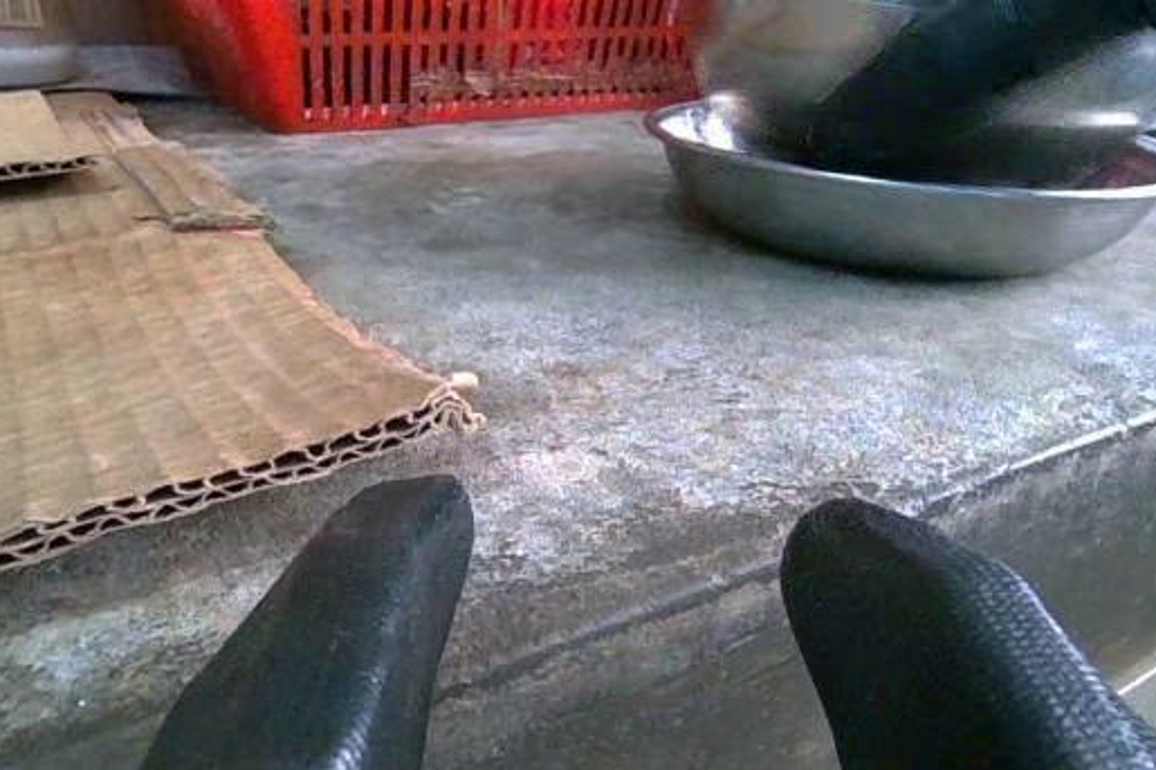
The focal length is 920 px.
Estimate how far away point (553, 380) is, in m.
0.19
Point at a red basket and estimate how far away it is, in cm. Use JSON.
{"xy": [324, 28], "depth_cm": 39.9}
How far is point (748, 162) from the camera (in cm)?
24.8
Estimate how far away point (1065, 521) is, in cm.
18.6
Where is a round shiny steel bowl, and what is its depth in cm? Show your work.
Location: (957, 230)
Opposite edges: (676, 176), (1146, 214)
Apparent size = √((1146 - 676)² + (214 - 176)²) = 472 px
Actual size ≈ 12.9 cm
Depth = focal length · actual size / apparent size = 920 · 12.9 / 472 = 25.1 cm
